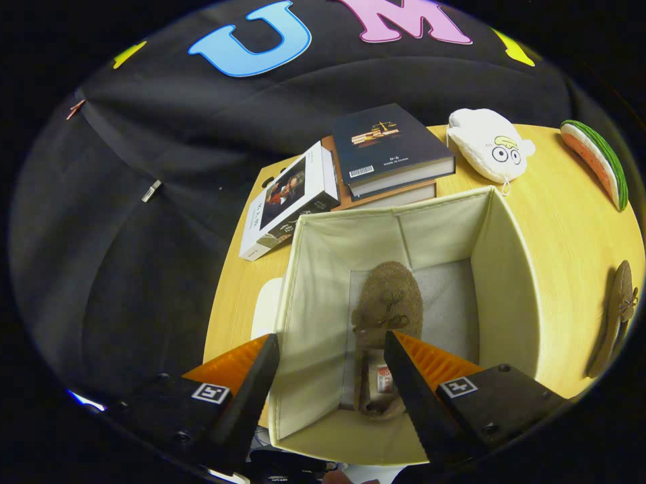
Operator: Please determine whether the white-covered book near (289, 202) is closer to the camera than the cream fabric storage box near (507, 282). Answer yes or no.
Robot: no
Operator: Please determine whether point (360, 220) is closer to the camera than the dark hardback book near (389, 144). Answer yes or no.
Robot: yes
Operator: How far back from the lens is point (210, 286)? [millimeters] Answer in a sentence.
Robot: Measured from the camera, point (210, 286) is 837 mm away.
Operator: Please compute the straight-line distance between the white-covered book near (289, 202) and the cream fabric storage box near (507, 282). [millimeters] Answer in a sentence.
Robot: The vector from the white-covered book near (289, 202) to the cream fabric storage box near (507, 282) has a length of 352 mm.
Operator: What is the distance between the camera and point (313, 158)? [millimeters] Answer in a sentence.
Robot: The distance between the lens and point (313, 158) is 393 mm.
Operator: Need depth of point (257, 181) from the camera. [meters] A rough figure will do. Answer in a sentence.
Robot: Looking through the camera, point (257, 181) is about 0.72 m away.
